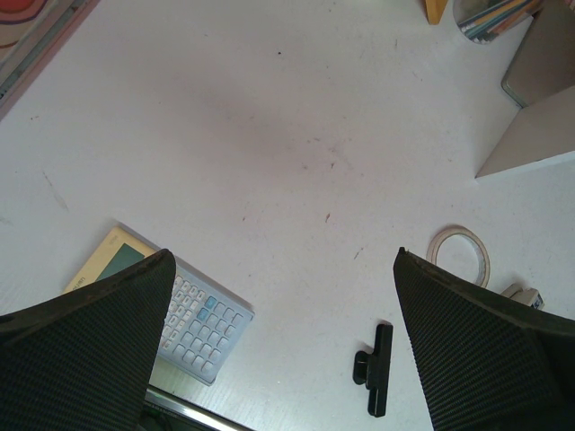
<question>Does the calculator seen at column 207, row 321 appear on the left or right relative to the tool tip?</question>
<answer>Left</answer>
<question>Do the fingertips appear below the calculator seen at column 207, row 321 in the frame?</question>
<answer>No</answer>
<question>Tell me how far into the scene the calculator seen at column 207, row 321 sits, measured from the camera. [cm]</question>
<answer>~34.6 centimeters</answer>
